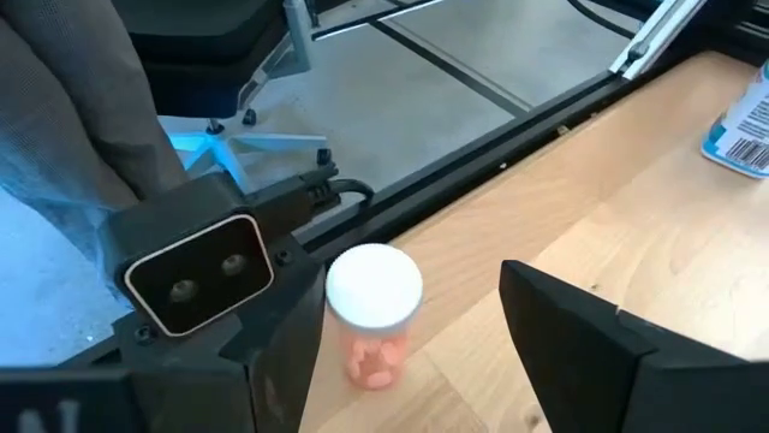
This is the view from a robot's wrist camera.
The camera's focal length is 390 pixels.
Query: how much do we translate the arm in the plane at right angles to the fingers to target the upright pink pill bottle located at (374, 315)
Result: left 1.3 centimetres and down 0.6 centimetres
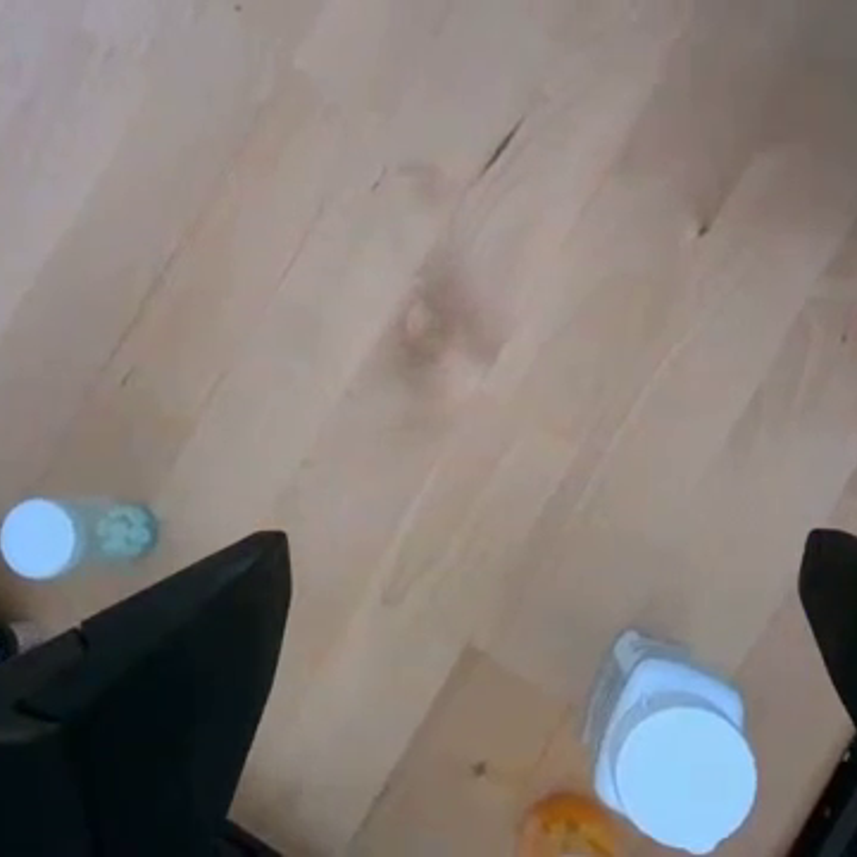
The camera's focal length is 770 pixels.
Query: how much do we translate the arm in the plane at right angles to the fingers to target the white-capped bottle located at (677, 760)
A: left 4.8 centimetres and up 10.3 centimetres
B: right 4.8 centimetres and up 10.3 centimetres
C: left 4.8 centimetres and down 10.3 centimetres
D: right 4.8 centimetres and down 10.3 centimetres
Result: D
